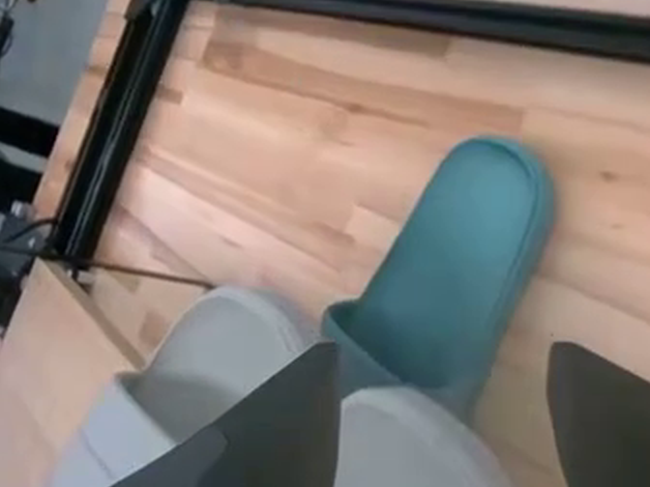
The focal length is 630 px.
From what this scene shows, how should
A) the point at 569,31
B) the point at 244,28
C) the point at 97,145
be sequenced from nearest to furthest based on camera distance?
the point at 569,31
the point at 244,28
the point at 97,145

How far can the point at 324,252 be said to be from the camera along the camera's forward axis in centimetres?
46.9

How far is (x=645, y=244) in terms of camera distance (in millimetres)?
312

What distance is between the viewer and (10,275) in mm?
685

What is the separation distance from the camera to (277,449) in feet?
0.221

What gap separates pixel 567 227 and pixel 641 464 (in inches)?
11.51

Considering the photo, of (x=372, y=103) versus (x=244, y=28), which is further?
(x=244, y=28)

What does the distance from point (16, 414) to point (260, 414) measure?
0.397 meters

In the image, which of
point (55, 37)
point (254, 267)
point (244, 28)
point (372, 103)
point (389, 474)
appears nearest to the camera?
point (389, 474)

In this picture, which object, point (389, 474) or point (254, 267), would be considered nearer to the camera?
point (389, 474)

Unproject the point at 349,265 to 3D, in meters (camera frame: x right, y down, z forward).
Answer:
(0.019, 0.016, 0.450)

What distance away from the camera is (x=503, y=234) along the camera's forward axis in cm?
34.3

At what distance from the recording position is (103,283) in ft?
2.216

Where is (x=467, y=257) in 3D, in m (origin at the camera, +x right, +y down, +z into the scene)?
(0.082, 0.008, 0.354)

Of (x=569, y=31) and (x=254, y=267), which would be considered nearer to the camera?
(x=569, y=31)

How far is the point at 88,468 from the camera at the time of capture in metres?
0.243

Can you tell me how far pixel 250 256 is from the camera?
52.5cm

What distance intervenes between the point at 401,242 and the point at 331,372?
0.300 meters

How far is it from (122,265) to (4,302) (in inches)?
5.00

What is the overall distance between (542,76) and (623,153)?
76 millimetres

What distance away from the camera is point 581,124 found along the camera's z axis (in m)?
0.351

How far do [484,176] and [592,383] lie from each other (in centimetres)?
28.8

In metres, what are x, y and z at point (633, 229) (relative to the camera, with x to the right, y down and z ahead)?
(0.165, -0.008, 0.317)
